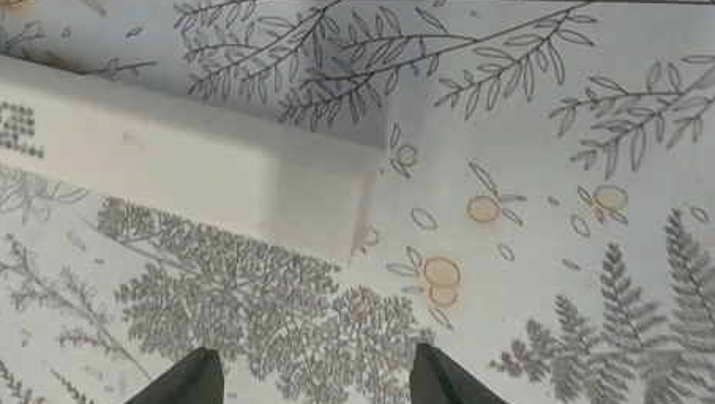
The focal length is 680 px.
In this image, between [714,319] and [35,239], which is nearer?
[714,319]

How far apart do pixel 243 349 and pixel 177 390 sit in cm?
13.4

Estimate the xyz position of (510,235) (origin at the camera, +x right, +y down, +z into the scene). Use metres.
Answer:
(0.044, 0.010, 0.199)

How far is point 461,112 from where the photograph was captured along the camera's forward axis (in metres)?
0.19

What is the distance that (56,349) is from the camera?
0.27 m

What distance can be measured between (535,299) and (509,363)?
2.5 centimetres

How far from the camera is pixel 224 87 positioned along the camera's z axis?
0.21 m

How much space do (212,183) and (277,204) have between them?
0.02m

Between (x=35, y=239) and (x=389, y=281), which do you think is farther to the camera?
(x=35, y=239)

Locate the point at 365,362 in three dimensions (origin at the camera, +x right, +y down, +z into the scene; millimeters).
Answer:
(3, 54, 228)

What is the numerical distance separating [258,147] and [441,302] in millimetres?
74

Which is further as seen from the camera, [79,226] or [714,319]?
[79,226]

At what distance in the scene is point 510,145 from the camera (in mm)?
191

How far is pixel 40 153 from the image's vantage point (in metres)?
0.21

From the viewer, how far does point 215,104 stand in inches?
8.35

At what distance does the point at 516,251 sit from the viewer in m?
0.20

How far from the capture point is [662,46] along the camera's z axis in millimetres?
173

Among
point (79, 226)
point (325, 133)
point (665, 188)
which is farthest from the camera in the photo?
point (79, 226)

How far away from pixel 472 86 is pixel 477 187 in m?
0.03

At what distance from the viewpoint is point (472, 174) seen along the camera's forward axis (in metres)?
0.20

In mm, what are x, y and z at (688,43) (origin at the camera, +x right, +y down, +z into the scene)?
(78, -37, 171)

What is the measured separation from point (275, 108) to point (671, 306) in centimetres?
12.6

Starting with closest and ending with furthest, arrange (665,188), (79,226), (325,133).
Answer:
1. (665,188)
2. (325,133)
3. (79,226)
